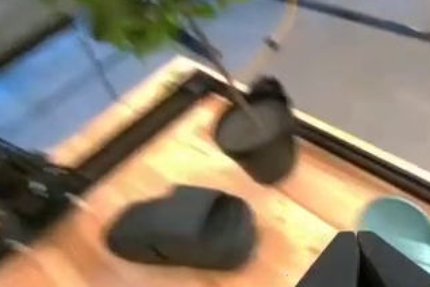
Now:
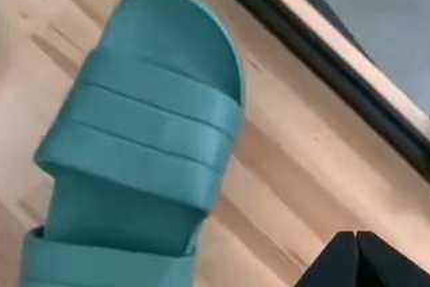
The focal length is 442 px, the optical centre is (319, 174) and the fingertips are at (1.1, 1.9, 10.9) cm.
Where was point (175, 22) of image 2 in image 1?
[393, 215]
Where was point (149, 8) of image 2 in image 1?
[379, 209]
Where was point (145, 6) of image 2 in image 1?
[376, 208]
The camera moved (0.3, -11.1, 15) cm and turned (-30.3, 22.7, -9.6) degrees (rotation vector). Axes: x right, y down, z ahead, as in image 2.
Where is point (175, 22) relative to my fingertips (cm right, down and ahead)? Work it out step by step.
Match in image 1: (393, 215)
Lens distortion: small
Without the rotation = (393, 215) rotated by (30.3, -22.7, 9.6) degrees = (223, -38)
Parallax in y = -38 - 22 = -60 px
Pixels from centre = -38 - 174 = -212 px
Depth = (focal length * move down - pixels from centre * move ahead) / parallax = (442 * (-11.1) - (-212) * 15) / (-60) = (-4906.2 - (-3180)) / (-60) = -1726.2 / (-60) = 28.8 cm
Right of the camera ~ -9.5 cm
Down from the camera ~ -10.0 cm
From the fingertips = (right, down, depth) - fingertips = (-9.5, -10.0, 28.8) - (1.1, 1.9, 10.9) = (-10.6, -11.9, 17.9) cm
Would the fingertips close on that exact spot? no
